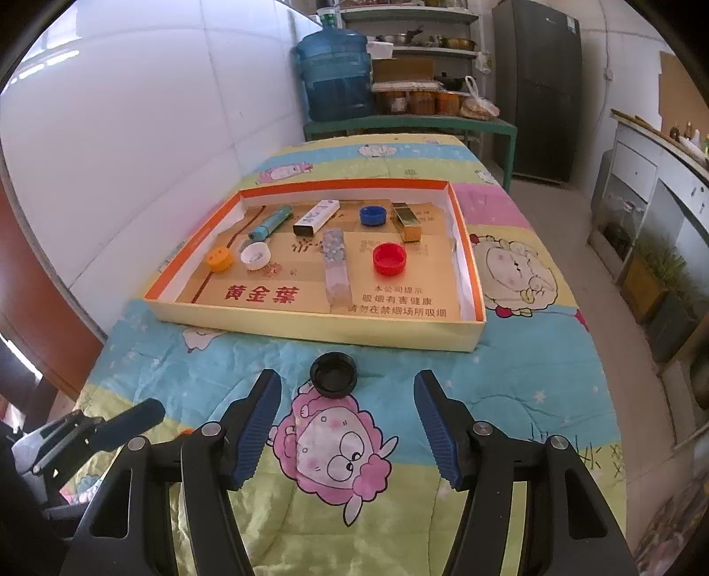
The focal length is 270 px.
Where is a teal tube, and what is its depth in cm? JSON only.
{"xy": [274, 220], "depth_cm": 31.1}
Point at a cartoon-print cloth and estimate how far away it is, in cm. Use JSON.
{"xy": [348, 492], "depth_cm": 12.7}
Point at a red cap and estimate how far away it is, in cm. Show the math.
Location: (390, 257)
Edge pixels: (372, 259), (406, 259)
Span in the image = 406 - 372 = 34 px
Real span ≈ 3.0 cm
Depth = focal length · real span / span in the image = 270 · 3.0 / 34 = 23.8 cm
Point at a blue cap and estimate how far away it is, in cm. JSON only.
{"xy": [370, 215], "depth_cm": 29.9}
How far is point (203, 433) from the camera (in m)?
0.07
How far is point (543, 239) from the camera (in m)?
1.10
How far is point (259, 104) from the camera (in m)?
0.56
